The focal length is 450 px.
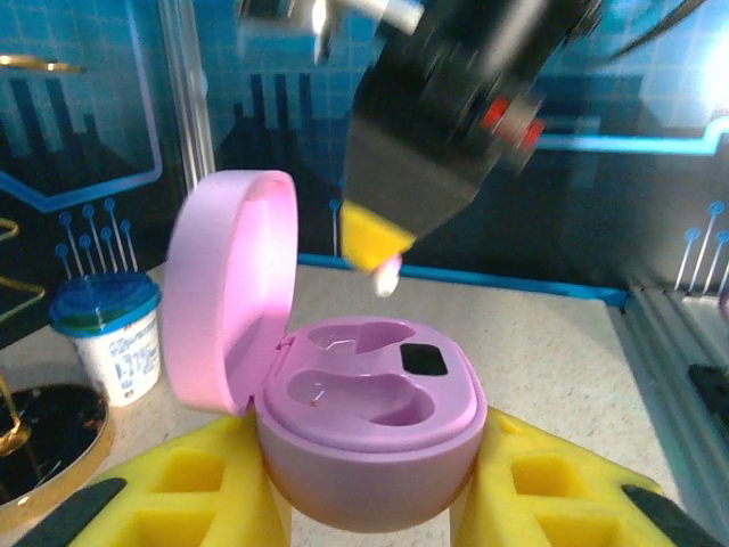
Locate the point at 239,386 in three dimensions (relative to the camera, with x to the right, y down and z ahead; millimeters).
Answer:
(-23, 21, 82)

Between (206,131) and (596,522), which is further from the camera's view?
(206,131)

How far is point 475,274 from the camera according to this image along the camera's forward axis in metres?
0.734

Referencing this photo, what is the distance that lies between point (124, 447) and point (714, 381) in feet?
1.859

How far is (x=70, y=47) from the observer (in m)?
0.563

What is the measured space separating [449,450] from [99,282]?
44.4 cm

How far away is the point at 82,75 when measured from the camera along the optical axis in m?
0.584

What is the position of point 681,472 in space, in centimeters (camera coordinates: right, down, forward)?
(26.1, 16.4, 36.1)

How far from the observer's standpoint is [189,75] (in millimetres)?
729

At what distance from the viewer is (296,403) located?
0.229ft

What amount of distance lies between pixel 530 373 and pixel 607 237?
11.86 inches

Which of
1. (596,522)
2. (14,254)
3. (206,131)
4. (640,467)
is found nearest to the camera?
(596,522)

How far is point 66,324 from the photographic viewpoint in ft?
1.250

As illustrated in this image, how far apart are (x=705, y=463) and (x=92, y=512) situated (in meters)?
0.464

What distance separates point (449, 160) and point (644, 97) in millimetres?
552

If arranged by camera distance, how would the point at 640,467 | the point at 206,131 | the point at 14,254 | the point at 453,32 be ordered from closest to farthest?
the point at 453,32, the point at 640,467, the point at 14,254, the point at 206,131

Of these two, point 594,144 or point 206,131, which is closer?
point 594,144

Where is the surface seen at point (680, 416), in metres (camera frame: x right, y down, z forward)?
(0.304, 0.138, 0.422)

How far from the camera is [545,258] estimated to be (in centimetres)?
69.2

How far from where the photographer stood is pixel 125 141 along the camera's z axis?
2.173 feet

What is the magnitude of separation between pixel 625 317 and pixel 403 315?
31.6cm

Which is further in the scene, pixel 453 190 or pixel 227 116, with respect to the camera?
pixel 227 116

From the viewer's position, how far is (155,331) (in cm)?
45.2
